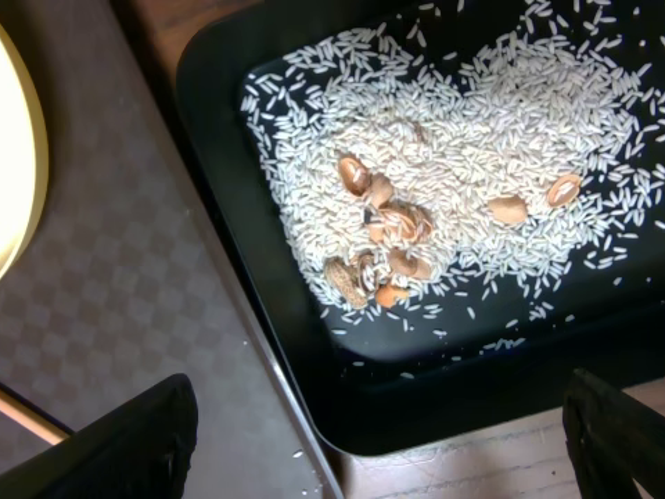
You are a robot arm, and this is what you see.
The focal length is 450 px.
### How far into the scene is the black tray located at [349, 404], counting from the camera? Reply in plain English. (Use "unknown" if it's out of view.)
About 8.9 in from the camera.

